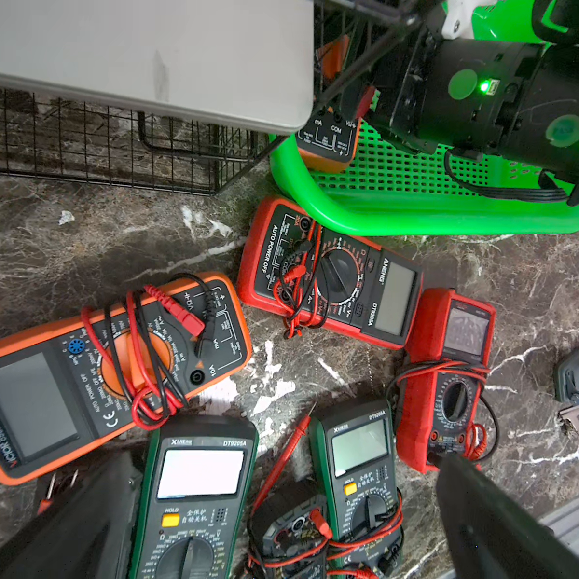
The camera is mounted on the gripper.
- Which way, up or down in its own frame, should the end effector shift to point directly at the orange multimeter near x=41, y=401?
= down
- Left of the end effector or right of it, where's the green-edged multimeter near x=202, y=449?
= left
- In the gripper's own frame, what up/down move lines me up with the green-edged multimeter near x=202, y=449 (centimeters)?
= down: 13.1
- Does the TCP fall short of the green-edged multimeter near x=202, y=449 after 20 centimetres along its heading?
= No.
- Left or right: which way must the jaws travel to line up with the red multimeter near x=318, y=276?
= right
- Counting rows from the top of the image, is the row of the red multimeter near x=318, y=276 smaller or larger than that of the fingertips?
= Smaller.
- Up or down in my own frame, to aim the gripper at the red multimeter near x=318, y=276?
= down
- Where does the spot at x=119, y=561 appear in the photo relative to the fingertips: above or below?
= Below.
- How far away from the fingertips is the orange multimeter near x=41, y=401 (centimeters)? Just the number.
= 17.9
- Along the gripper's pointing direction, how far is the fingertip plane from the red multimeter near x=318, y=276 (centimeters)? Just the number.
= 18.8
